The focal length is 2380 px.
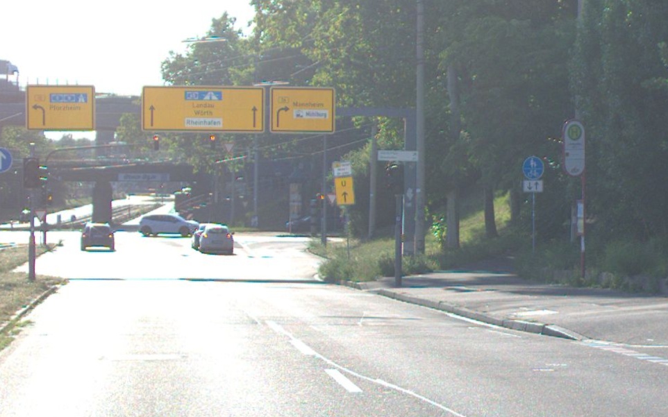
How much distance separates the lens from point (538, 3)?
7982 cm

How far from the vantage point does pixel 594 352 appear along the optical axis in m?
26.3

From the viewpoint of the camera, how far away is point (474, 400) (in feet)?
62.7

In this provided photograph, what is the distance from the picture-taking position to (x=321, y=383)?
21235 millimetres

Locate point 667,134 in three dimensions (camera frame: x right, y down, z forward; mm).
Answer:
(7203, -1581, 51151)

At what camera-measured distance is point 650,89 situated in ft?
171

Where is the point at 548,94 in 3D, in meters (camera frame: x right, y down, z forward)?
(5.98, -3.18, 66.33)

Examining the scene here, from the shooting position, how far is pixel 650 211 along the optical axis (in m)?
54.7

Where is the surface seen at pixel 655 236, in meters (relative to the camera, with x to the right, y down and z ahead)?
(7.44, 0.63, 54.84)

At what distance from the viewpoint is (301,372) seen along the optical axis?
2241cm

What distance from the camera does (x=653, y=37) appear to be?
5230 cm

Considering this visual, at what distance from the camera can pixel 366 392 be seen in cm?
2008
